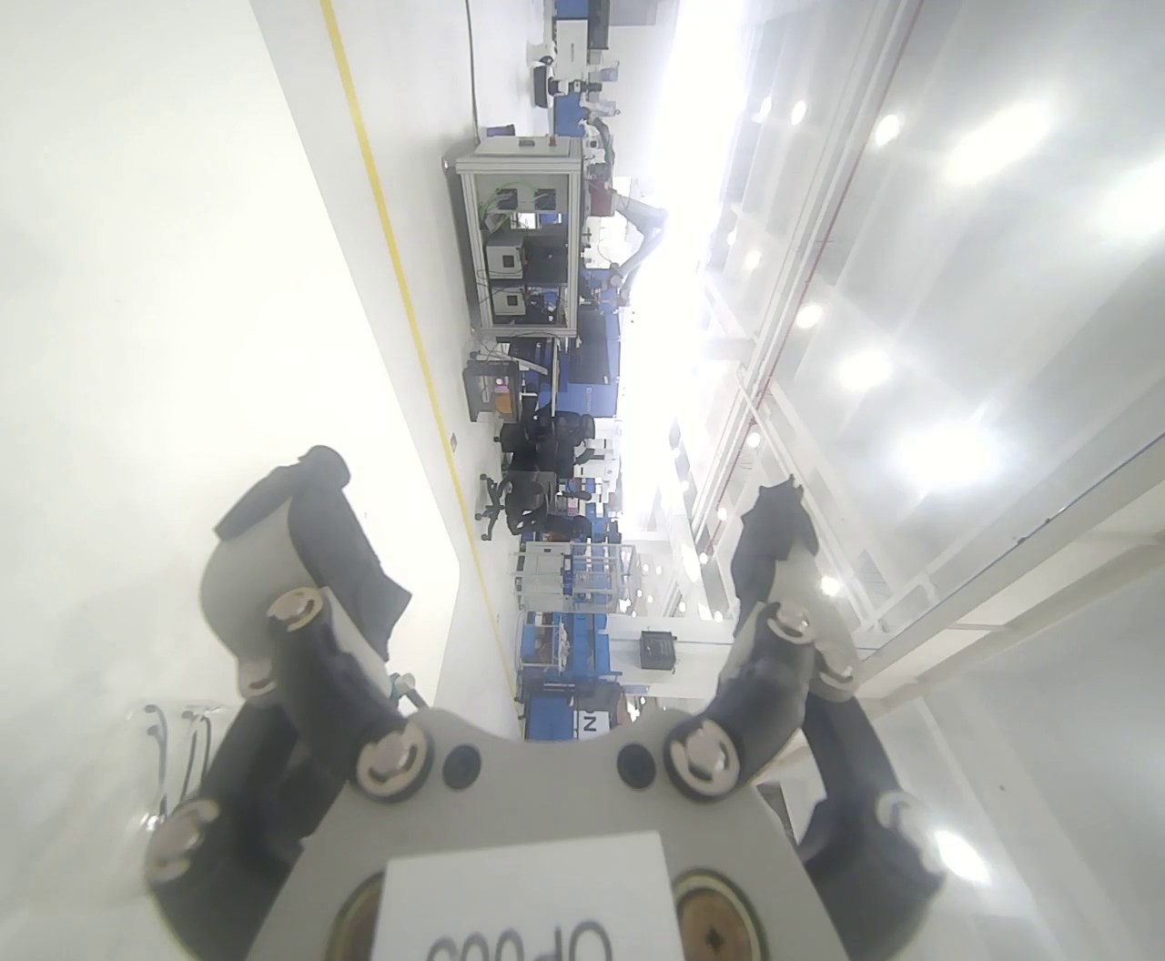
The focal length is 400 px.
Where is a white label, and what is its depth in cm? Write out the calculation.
Location: (588, 899)
Opposite edges: (382, 896), (672, 896)
Size in pixels = 672 - 382 = 290 px
Actual size: about 3.8 cm
Distance = focal length * actual size / size in pixels = 400 * 3.8 / 290 = 5.2 cm
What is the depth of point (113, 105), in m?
0.23
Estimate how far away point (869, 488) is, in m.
4.42
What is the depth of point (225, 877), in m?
0.07
